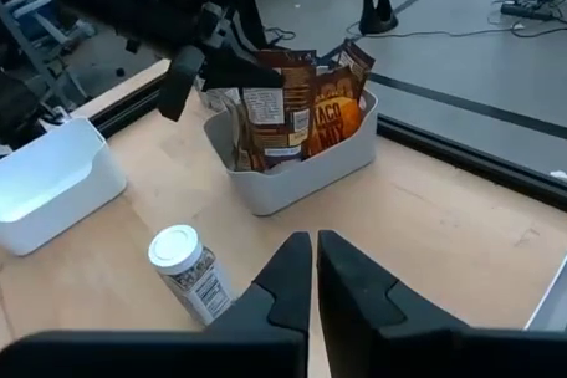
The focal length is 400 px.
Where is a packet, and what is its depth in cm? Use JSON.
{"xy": [277, 106], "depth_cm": 43.4}
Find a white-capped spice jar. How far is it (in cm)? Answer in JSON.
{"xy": [184, 260], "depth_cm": 32.8}
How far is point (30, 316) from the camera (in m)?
0.47
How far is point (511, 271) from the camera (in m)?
0.36
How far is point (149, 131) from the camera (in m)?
0.70
